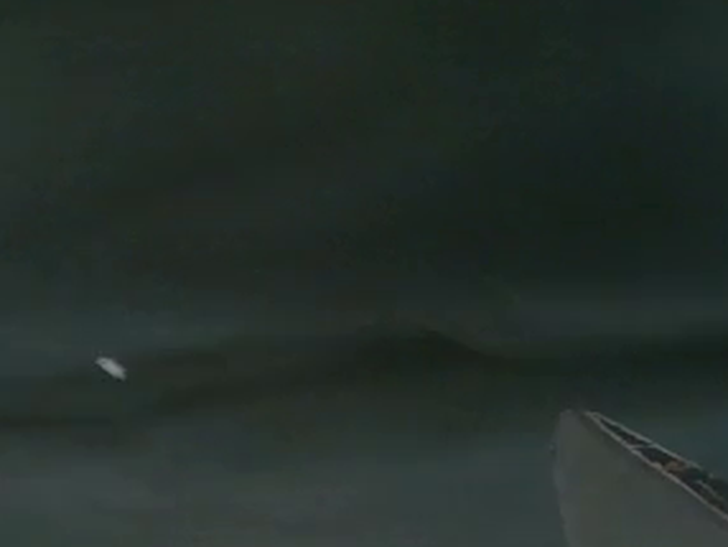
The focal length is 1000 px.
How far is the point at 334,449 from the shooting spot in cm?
22.2

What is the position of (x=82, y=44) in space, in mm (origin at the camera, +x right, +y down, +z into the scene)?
(-53, -43, 181)

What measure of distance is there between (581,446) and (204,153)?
0.092 m

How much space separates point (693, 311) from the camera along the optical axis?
0.659ft

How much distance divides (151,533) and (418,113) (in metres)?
0.123

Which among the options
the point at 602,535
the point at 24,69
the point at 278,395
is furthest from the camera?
the point at 278,395

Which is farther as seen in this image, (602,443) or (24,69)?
(24,69)

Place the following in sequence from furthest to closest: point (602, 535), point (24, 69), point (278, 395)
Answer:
point (278, 395) > point (24, 69) > point (602, 535)

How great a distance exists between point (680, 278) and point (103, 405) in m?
0.126

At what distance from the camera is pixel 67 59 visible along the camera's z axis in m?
0.183

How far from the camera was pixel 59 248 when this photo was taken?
0.202 m

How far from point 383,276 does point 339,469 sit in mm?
51

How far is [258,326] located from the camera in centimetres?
20.8

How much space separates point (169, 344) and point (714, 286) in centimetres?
11.1

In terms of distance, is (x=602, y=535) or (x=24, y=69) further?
(x=24, y=69)

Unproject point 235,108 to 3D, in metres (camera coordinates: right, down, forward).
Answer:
(-0.025, -0.031, 0.187)

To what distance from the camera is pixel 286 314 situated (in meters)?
0.206

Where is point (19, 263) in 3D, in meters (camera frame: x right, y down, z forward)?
(-0.073, -0.002, 0.204)

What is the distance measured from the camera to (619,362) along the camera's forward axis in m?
0.206

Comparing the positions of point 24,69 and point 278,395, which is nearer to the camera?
point 24,69

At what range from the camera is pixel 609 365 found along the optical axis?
206 mm

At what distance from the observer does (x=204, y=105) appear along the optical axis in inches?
7.35
